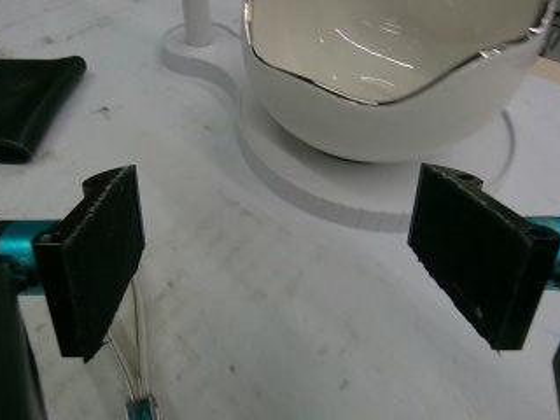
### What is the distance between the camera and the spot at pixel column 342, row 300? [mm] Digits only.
176

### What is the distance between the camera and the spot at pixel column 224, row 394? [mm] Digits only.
146

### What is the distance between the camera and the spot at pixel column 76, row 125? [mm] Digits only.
232

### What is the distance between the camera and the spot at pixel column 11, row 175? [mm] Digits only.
202

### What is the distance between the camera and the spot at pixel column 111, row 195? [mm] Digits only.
90

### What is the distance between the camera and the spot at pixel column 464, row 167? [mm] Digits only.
218

